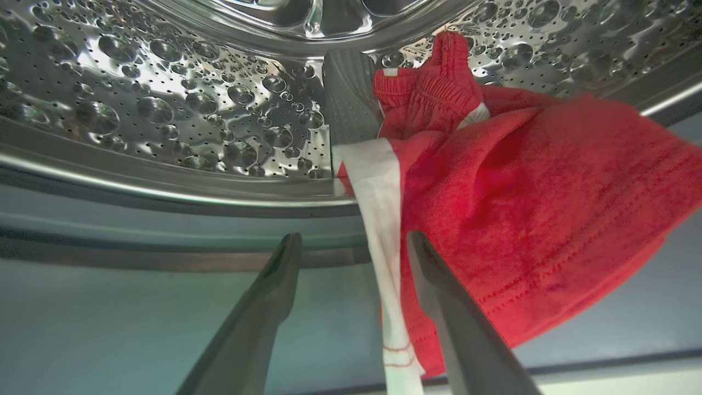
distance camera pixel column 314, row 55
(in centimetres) 29.3
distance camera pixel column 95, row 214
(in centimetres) 7.7
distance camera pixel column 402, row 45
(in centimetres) 30.8
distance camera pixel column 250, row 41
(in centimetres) 27.6
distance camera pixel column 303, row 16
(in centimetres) 28.1
